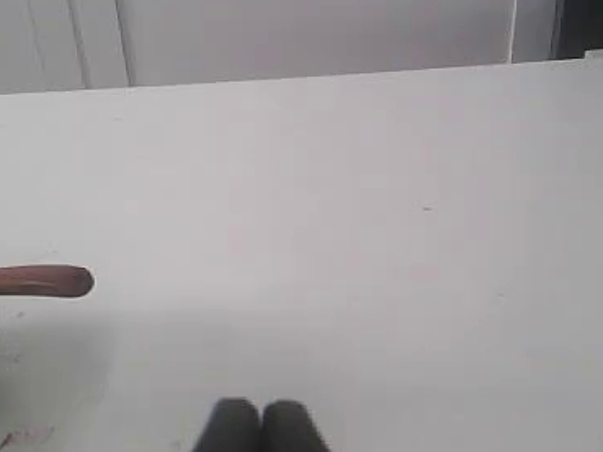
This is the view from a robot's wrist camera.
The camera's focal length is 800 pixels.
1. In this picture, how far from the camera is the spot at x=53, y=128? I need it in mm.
647
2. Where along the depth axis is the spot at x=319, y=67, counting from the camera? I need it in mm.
1185
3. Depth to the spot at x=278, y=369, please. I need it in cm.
39.4
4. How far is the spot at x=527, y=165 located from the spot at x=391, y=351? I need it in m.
0.226
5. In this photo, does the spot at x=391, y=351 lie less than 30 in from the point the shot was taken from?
Yes
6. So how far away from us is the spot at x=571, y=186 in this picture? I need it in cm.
54.3
